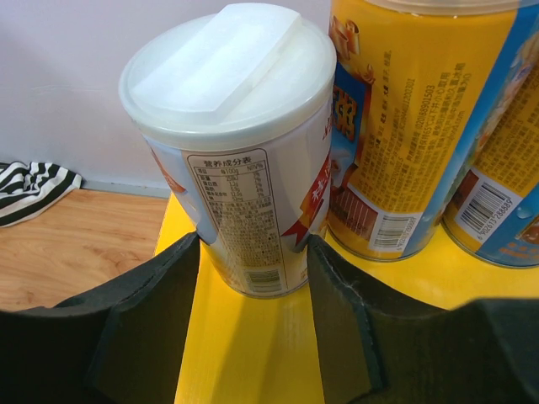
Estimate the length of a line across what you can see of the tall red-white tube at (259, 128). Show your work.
True size ≈ 9.3 cm
Opposite edges: (195, 19), (318, 230)
Size in pixels = √((318 - 195)² + (230 - 19)²) = 244 px
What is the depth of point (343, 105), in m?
0.124
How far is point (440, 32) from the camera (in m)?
0.080
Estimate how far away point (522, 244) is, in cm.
15.1
